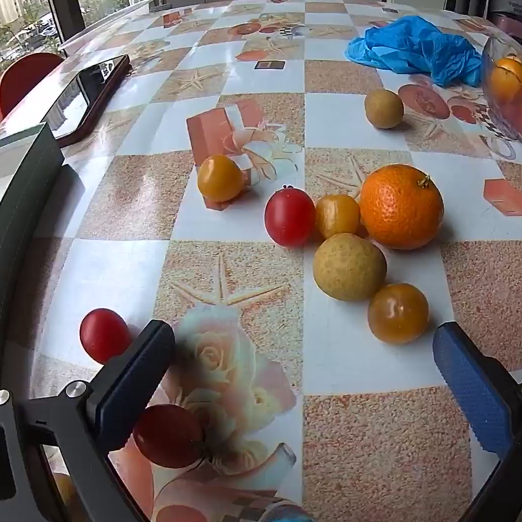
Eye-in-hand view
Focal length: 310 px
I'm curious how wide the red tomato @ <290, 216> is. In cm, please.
Maybe 2 centimetres.

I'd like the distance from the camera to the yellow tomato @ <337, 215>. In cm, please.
13 centimetres from the camera.

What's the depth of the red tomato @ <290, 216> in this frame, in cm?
About 12 centimetres.

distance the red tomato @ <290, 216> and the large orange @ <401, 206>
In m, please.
Straight line: 0.04 metres.

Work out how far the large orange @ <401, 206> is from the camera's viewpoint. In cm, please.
Estimated at 12 centimetres.

